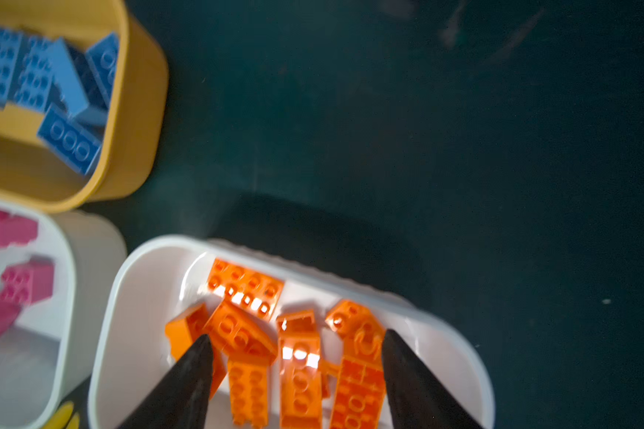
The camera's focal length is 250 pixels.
If the image were spun half a turn in its own plane, would the blue brick at <72, 142> lie to the right or left of the orange lego at <251, 289>?
=> right
Suppose the picture is mirrored left-to-right. Is the blue brick at <72, 142> then to the left or right of the orange lego at <251, 289>?
=> right
Which of the orange lego at <251, 289> or the blue brick at <72, 142> would a wiper moving upward from the image's bottom border reach sooner?
=> the orange lego
